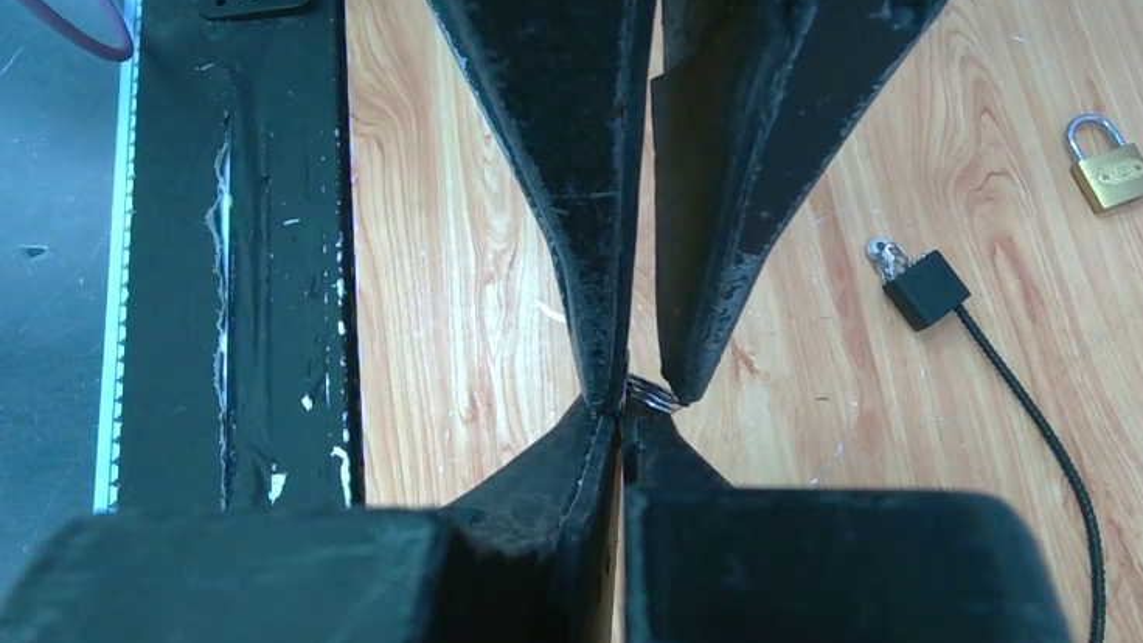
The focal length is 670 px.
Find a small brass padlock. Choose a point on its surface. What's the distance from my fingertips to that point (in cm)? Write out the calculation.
Where the fingertips would meet: at (625, 394), depth ≈ 14.9 cm
Small brass padlock: at (1112, 176), depth ≈ 37.1 cm
Forward = object depth - fingertip depth = 37.1 - 14.9 = 22.2 cm
Right of the fingertips ≈ 26.5 cm
Down from the fingertips ≈ -9.5 cm
Straight-line distance = √(forward² + right² + down²) = √(22.2² + 26.5² + (-9.5)²) = 35.9 cm
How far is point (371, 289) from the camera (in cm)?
36.7
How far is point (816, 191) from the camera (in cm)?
38.1
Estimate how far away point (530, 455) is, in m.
0.098
